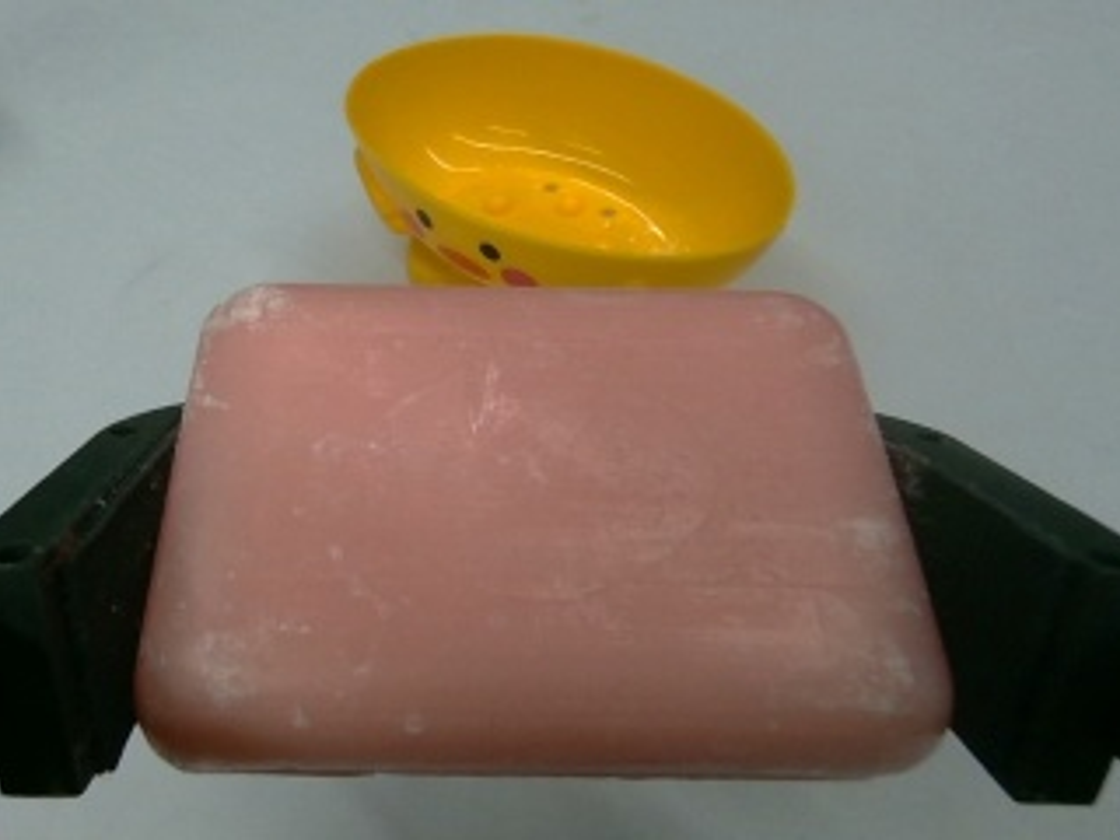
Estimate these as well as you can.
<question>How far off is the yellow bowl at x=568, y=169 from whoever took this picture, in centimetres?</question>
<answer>Depth: 22.4 centimetres.</answer>
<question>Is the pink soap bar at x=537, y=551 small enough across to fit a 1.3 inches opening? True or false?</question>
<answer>False.</answer>
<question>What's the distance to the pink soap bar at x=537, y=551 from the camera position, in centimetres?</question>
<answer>Depth: 7.1 centimetres.</answer>
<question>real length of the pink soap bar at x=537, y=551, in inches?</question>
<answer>It comes to about 2.8 inches.</answer>
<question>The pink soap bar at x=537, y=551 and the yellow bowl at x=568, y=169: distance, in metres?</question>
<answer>0.178 metres</answer>
